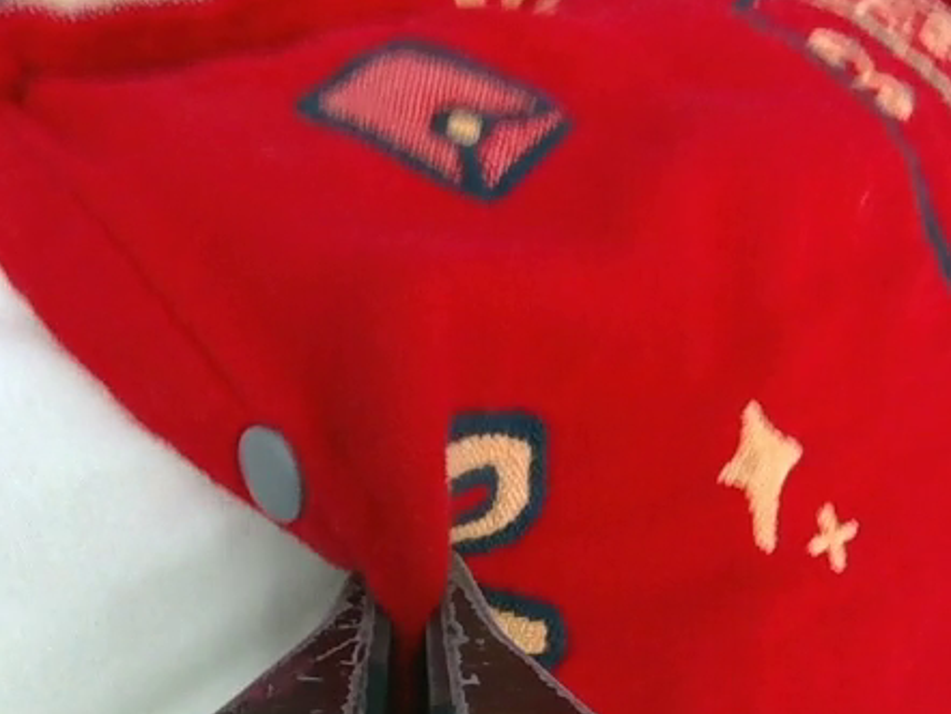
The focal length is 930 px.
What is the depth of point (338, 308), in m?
0.14
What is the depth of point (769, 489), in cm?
17.3
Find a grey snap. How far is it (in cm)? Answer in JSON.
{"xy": [265, 452], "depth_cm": 14.6}
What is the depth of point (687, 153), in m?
0.17
